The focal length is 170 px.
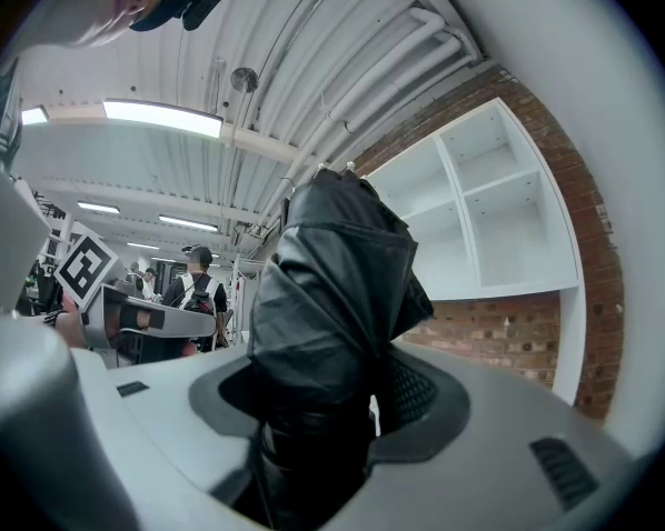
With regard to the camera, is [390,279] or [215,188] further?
[215,188]

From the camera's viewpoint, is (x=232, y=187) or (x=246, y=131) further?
(x=232, y=187)

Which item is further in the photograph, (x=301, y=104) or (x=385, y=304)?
(x=301, y=104)

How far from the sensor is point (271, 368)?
0.07 meters

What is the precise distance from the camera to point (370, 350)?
85 millimetres

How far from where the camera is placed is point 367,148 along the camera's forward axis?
1.33 meters

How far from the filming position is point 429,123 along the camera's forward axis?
814mm

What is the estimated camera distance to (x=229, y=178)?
205.2cm

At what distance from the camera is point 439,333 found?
69.0cm

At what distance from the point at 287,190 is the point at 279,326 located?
7.232ft

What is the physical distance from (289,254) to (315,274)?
0.02m

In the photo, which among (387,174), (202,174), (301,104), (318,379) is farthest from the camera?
(202,174)

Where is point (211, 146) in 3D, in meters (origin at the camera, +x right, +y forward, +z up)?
(-1.484, 1.507, 1.466)

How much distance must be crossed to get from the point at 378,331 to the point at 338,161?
1.76 meters

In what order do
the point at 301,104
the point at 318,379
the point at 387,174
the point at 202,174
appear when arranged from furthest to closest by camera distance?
the point at 202,174
the point at 301,104
the point at 387,174
the point at 318,379

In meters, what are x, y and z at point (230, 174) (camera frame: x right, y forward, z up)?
(-1.462, 1.996, 1.297)

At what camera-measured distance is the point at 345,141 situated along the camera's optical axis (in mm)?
1291

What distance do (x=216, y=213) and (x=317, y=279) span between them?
360.3 cm

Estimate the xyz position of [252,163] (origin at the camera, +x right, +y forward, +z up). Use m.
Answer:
(-1.044, 1.864, 1.336)

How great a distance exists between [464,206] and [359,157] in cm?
130.4

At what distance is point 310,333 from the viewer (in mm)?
76

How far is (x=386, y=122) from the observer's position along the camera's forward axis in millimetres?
1062

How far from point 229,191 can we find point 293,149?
57.11 inches
